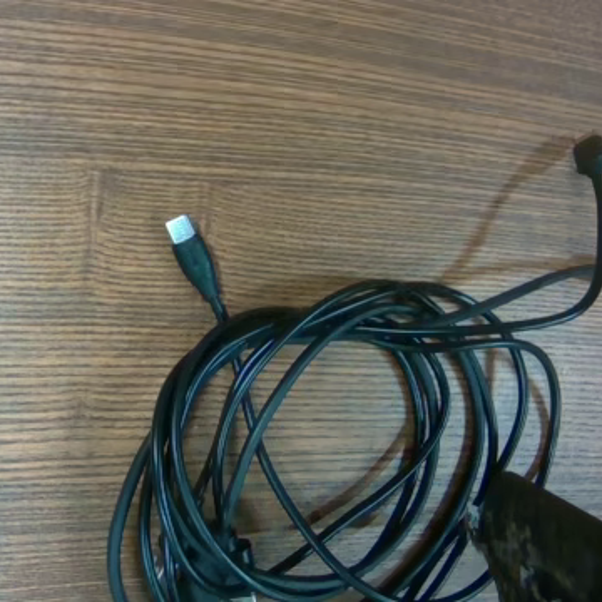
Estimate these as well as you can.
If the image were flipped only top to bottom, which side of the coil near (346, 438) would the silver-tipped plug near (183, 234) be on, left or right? left
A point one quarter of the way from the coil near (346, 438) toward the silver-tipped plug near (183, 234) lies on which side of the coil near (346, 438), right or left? left
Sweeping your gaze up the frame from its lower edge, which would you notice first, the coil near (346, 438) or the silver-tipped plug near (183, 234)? the coil
